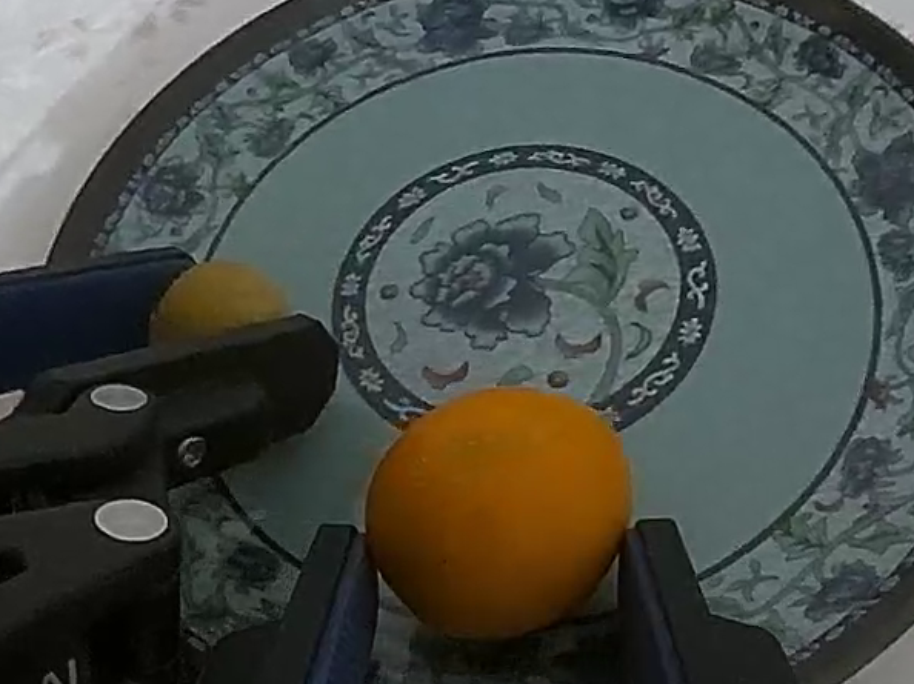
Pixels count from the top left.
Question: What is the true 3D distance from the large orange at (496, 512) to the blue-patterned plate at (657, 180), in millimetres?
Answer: approx. 88 mm

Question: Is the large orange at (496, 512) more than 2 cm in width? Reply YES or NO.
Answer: YES

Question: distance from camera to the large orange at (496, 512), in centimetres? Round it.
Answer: approx. 11 cm

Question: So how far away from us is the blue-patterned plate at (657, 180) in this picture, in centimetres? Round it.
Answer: approx. 18 cm

